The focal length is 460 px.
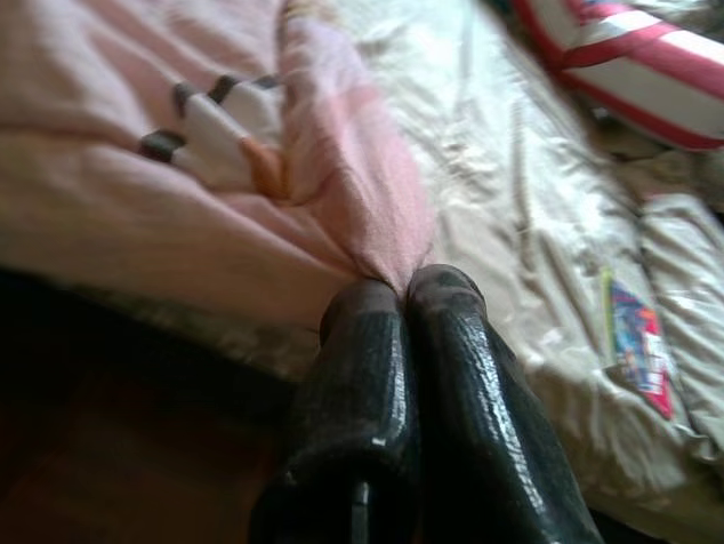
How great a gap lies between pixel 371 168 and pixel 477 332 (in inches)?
2.63

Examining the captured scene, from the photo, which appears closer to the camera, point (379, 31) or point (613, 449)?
point (613, 449)

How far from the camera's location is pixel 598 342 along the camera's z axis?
0.694 metres

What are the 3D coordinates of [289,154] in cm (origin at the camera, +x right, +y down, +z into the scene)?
(-2.2, -3.5, 13.5)

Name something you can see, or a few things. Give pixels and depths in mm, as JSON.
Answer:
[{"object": "striped pillow", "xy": [635, 65], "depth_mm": 926}]

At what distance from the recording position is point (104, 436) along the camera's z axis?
2.848 feet

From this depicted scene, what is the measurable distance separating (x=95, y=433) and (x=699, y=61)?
1.375 metres

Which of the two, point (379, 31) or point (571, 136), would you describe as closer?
point (379, 31)

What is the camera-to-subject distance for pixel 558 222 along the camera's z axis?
2.585ft

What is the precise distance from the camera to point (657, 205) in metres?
0.959

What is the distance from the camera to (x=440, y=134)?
72.2 centimetres

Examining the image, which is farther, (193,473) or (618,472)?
(193,473)

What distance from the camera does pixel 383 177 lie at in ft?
0.383

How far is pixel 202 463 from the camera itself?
2.895 feet

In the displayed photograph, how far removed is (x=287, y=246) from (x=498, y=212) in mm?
660

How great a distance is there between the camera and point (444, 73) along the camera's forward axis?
32.50 inches

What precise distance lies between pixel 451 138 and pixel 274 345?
44.4 centimetres

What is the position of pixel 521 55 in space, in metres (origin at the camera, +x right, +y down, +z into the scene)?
(0.362, -0.495, 1.031)
